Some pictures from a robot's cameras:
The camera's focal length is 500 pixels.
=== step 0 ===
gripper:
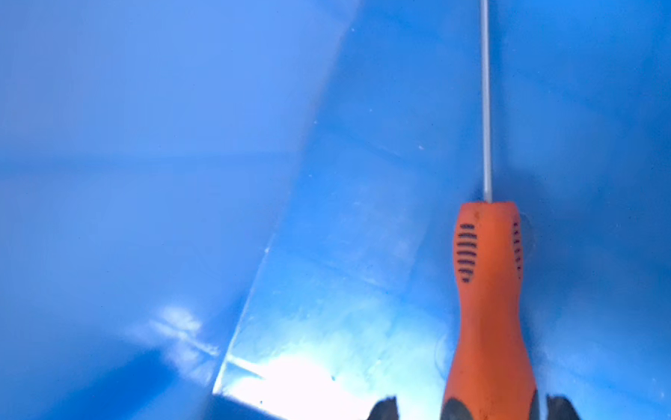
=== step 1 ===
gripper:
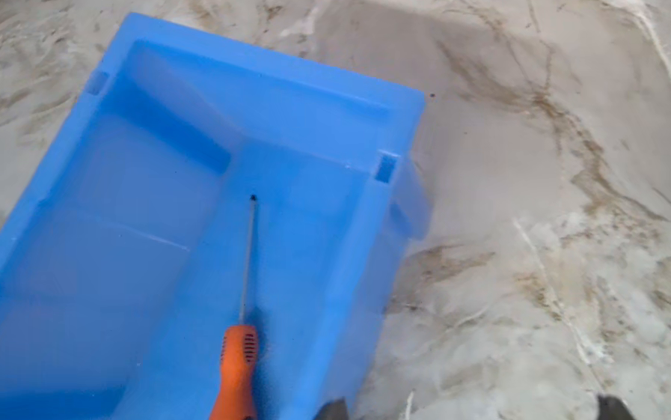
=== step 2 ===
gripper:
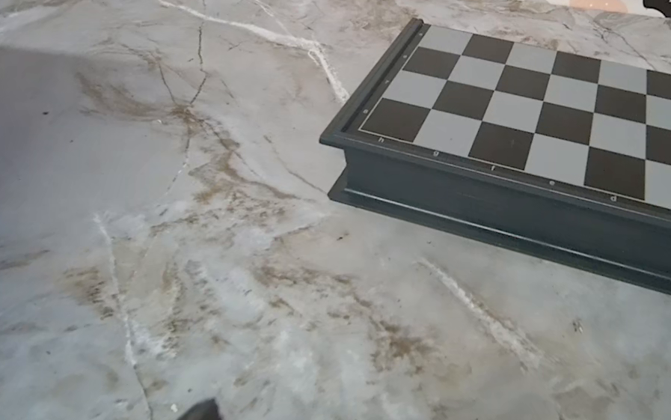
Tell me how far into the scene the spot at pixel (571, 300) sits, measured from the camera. 0.213m
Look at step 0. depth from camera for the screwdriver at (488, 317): 0.122m
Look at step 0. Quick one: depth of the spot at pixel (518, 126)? 0.134m
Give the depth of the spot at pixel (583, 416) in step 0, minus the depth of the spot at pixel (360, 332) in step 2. -0.083m
